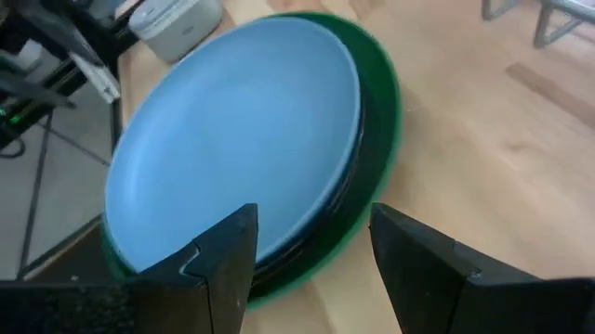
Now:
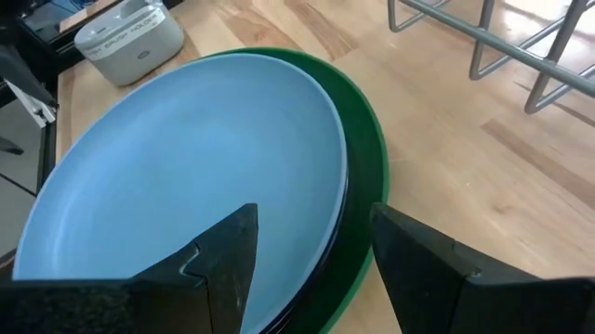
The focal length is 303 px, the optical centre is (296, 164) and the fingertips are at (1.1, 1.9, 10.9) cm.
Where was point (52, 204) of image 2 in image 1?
[123, 169]
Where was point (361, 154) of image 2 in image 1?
[380, 105]
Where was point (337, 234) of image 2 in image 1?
[350, 172]
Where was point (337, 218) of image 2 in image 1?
[347, 164]
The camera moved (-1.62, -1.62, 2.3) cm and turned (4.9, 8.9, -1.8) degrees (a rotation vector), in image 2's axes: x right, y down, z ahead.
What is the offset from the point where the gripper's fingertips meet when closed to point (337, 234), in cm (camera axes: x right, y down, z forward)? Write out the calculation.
In image 1: (350, 172)
Lens distortion: small
Corrected for the turn = (350, 172) rotated by (-4.9, -8.9, 1.8) degrees = (302, 199)
Disparity in x = 302 − 337 = -35 px
Pixels from centre = 302 − 296 = 6 px
Depth = (focal length × move right − pixels from centre × move ahead) / disparity = (303 × (-1.62) − 6 × 2.3) / (-35) = (-490.86 − 13.8) / (-35) = -504.66 / (-35) = 14.4 cm
Right of the camera = (x − centre x) × depth / focal length = (337 − 296) × 14.4 / 303 = 1.9 cm
Down from the camera = (y − centre y) × depth / focal length = (234 − 164) × 14.4 / 303 = 3.3 cm
Offset = (right, down, depth) − fingertips = (1.9, 3.3, 14.4) − (1.1, 1.9, 10.9) = (0.8, 1.4, 3.5) cm
If I closed now, would that point be between the fingertips? no
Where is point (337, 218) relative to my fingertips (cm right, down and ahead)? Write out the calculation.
In image 1: (347, 164)
Lens distortion: small
Corrected for the turn = (347, 164) rotated by (-4.9, -8.9, 1.8) degrees = (299, 191)
Disparity in x = 299 − 337 = -38 px
Pixels from centre = 299 − 296 = 3 px
Depth = (focal length × move right − pixels from centre × move ahead) / disparity = (303 × (-1.62) − 3 × 2.3) / (-38) = (-490.86 − 6.9) / (-38) = -497.76 / (-38) = 13.1 cm
Right of the camera = (x − centre x) × depth / focal length = (337 − 296) × 13.1 / 303 = 1.8 cm
Down from the camera = (y − centre y) × depth / focal length = (218 − 164) × 13.1 / 303 = 2.3 cm
Offset = (right, down, depth) − fingertips = (1.8, 2.3, 13.1) − (1.1, 1.9, 10.9) = (0.7, 0.4, 2.2) cm
If I closed now, would that point be between the fingertips? no
